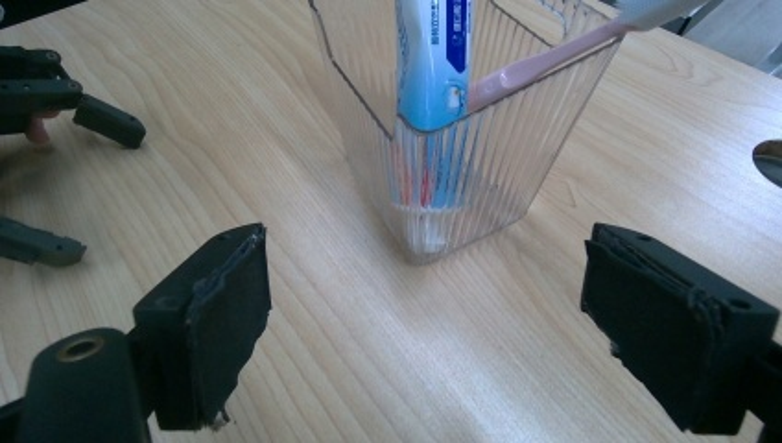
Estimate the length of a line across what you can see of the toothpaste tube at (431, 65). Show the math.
Physical size ≈ 3.3 cm
Edge pixels: (399, 65), (467, 65)
Size in the image = 467 - 399 = 68 px
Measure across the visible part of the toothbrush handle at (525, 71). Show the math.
Physical size ≈ 7.1 cm
Edge pixels: (468, 100), (620, 24)
Size in the image = √((620 - 468)² + (100 - 24)²) = 170 px
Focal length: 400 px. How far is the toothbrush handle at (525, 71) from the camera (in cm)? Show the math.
Depth = focal length × physical size / size in the image = 400 × 7.1 / 170 = 16.7 cm
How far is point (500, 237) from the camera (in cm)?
23.3
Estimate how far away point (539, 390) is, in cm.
18.6
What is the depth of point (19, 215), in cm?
25.7
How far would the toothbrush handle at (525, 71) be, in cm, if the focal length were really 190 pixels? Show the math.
Depth = focal length × physical size / size in the image = 190 × 7.1 / 170 = 7.9 cm
